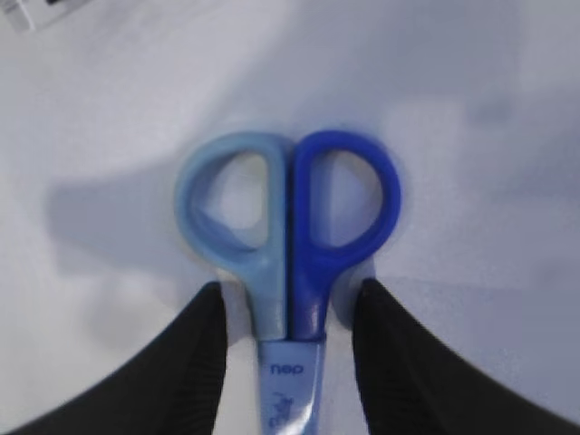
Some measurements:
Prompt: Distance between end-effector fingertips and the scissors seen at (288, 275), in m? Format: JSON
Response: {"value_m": 0.011}

